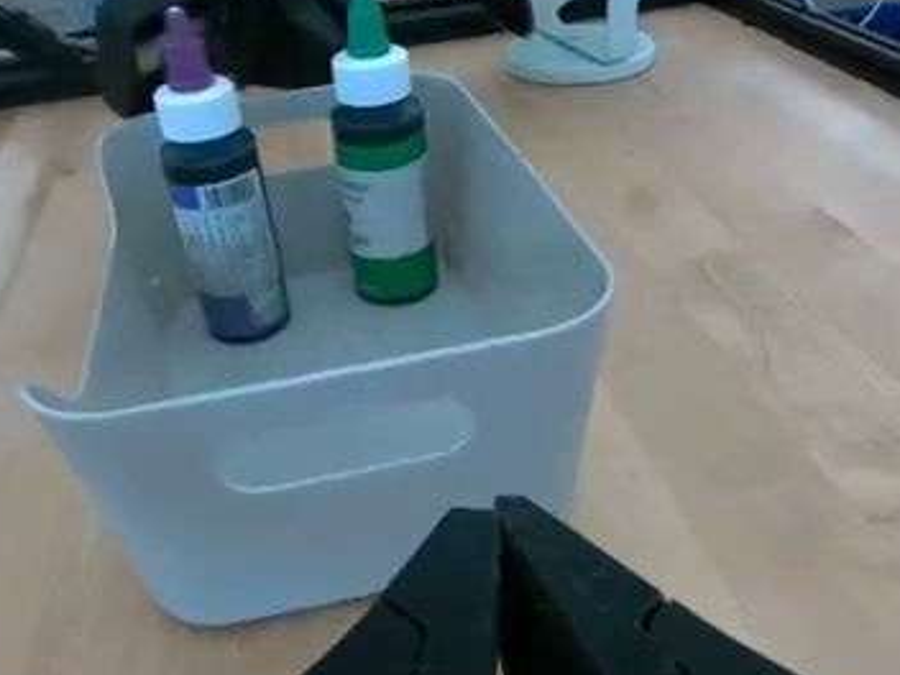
Quick check: is the purple-tipped bottle seen at (208, 152) more than 2 cm wide? Answer in JSON.
Answer:
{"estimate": true}
Keeping the green-tipped bottle seen at (377, 116) where it is, which way must the purple-tipped bottle seen at (208, 152) be moved to reach it, right or left? Answer in JSON.
Answer:
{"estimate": "right"}
